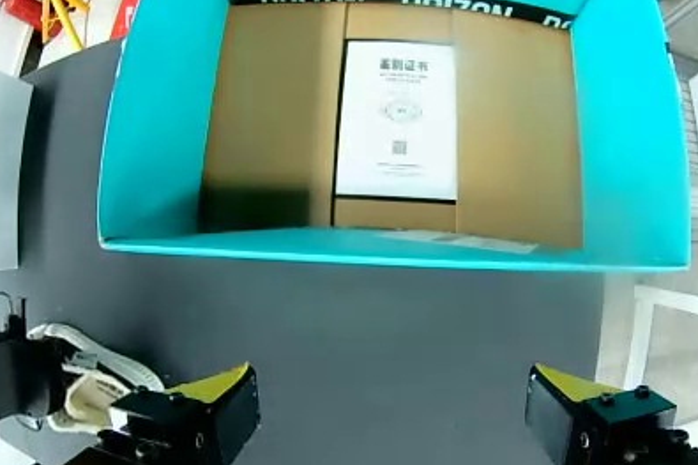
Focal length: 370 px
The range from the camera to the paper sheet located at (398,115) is 34.6 cm.
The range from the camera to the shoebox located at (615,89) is 27.4 cm.
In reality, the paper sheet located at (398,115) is 11.1 cm wide.
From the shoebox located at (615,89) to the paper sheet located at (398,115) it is 20.9 cm.
